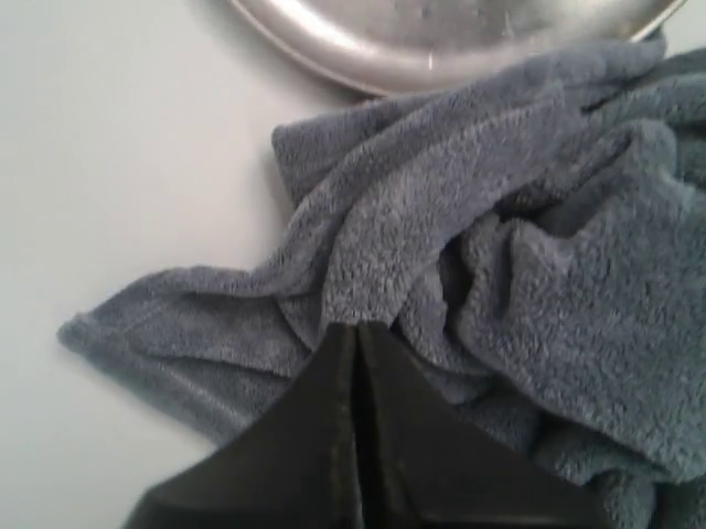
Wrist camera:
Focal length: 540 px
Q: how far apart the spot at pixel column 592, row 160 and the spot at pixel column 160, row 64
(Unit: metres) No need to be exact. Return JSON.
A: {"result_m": 0.20}
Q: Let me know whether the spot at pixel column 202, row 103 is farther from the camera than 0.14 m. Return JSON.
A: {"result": true}
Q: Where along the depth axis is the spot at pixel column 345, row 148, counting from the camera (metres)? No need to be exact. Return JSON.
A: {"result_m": 0.23}
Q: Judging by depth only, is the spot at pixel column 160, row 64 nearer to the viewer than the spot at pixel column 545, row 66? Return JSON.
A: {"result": false}
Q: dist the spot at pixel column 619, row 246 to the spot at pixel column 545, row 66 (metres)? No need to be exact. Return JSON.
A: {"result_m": 0.07}
